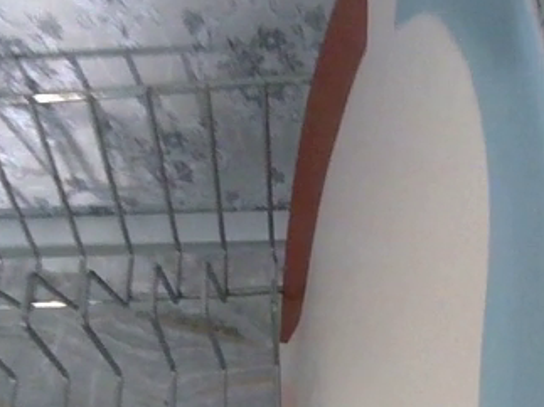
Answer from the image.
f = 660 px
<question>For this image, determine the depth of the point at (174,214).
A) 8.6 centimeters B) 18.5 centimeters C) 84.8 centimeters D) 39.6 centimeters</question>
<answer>D) 39.6 centimeters</answer>
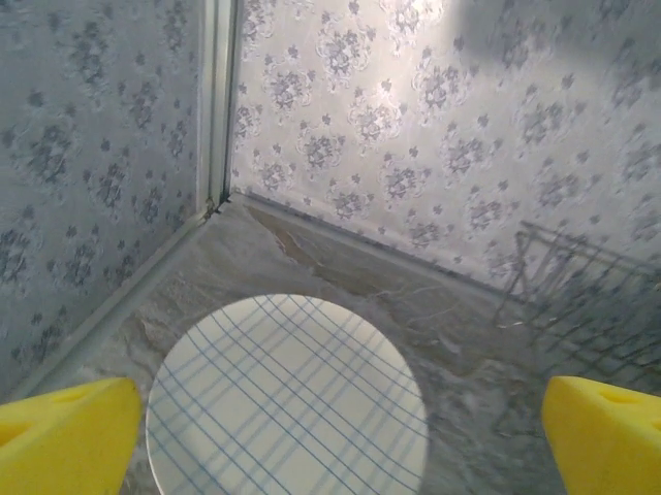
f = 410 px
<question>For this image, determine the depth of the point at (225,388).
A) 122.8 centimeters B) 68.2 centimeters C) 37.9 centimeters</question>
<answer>C) 37.9 centimeters</answer>
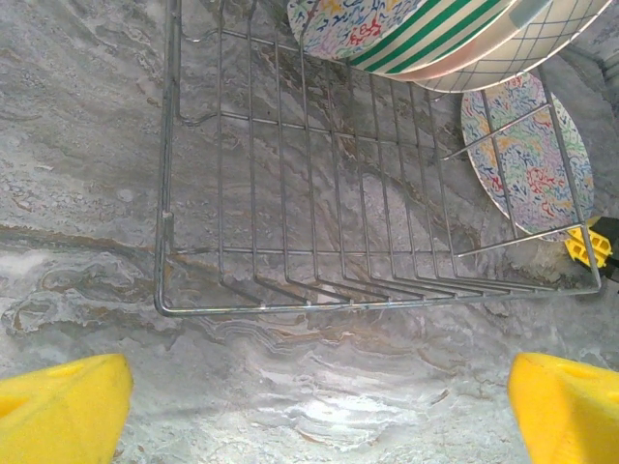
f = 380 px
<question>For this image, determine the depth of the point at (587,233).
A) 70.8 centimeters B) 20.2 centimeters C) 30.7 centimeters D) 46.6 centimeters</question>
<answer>C) 30.7 centimeters</answer>
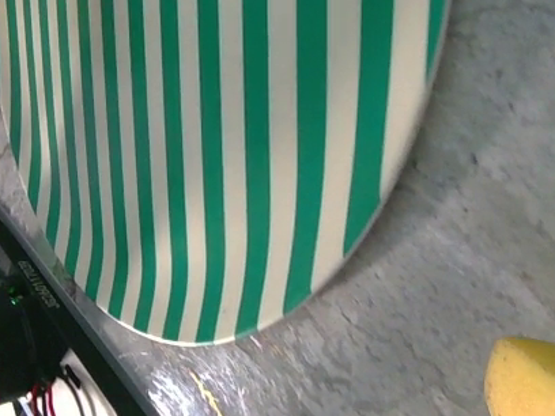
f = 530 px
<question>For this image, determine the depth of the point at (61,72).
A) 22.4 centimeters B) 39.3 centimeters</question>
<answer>A) 22.4 centimeters</answer>
